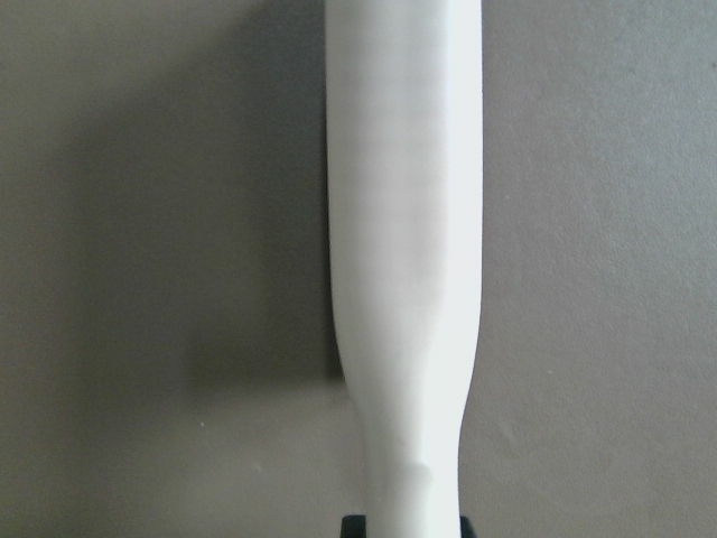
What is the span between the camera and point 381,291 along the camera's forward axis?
0.411 ft

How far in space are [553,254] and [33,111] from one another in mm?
199

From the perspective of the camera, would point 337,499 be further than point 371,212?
Yes

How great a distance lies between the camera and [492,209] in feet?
0.623

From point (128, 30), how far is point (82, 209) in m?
0.068

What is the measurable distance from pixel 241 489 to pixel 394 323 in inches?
4.39

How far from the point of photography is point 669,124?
188mm

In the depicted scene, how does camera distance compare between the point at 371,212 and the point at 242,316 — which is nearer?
the point at 371,212

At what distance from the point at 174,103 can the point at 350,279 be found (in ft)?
0.359

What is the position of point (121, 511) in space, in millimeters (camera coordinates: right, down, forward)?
(-89, 92, 194)

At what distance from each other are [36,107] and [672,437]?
265 millimetres

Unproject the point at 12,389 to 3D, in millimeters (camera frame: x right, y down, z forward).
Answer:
(-130, 46, 193)

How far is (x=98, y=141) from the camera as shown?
19.1cm

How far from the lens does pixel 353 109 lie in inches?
5.22

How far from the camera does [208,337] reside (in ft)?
0.631

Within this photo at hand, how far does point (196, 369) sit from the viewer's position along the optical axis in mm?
193

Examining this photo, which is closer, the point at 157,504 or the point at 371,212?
the point at 371,212

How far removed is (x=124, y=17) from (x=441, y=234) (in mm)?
150

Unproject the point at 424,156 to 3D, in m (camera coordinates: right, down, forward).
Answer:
(0.016, -0.027, 0.127)

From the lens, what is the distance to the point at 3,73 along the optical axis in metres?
0.191

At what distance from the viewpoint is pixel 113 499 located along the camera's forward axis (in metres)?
0.194
